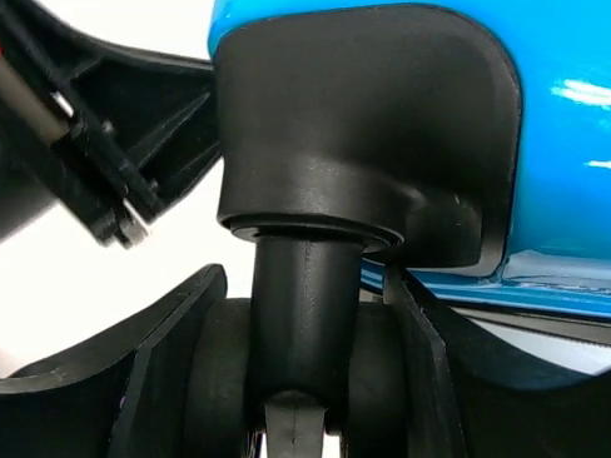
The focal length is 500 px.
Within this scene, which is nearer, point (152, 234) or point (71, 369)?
point (71, 369)

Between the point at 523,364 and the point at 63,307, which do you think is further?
the point at 63,307

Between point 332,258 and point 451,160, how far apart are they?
3.3 centimetres

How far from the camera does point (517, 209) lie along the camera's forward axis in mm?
107

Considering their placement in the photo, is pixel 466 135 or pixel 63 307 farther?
pixel 63 307

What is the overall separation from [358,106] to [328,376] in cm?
5.6

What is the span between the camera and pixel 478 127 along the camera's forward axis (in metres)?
0.099

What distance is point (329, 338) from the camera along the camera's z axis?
0.104 meters

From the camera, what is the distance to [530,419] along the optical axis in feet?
0.160

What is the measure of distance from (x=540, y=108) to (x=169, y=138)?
13.8cm

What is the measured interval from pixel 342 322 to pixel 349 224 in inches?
0.84

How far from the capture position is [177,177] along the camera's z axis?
0.198m

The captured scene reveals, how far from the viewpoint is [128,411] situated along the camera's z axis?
79 millimetres

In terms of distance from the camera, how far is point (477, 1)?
0.091m

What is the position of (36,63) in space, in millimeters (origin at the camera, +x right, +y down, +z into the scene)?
(-84, -52, 155)

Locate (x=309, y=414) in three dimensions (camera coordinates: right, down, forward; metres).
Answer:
(0.001, 0.039, 0.104)

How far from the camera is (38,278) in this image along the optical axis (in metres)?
0.387

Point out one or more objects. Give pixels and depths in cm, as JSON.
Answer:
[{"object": "black corner housing", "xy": [371, 119], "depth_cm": 10.0}]
